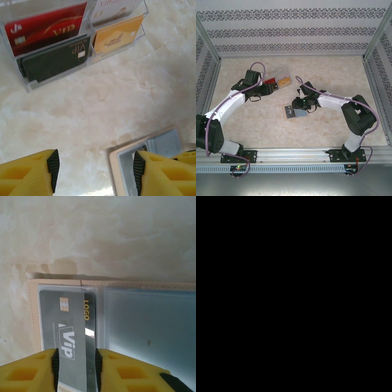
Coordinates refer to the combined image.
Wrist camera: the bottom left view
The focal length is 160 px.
the card holder at 150,322 from fingertips, gripper axes = 4 centimetres right, 2 centimetres up, 1 centimetre forward.
